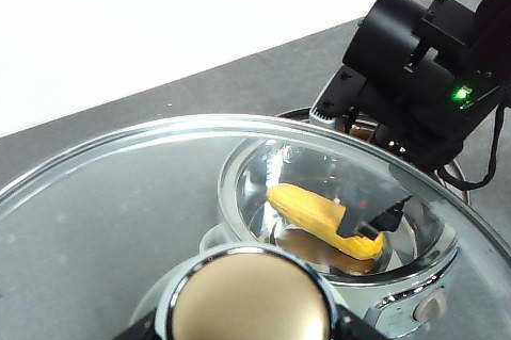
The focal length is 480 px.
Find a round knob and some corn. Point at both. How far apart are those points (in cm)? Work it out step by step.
Round knob: pixel (251, 320), depth ~ 10.6 cm
Corn: pixel (307, 210), depth ~ 47.9 cm
Gap across the image ~ 6.8 cm
Depth gap = 47.9 - 10.6 = 37.3 cm
Distance = sqrt(gap across the image**2 + depth gap**2) = sqrt(6.8**2 + 37.3**2) = 37.9 cm
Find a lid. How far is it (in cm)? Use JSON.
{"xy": [44, 276], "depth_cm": 54.9}
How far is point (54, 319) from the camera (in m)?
0.532
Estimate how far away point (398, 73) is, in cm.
33.8
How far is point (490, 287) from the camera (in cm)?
21.6
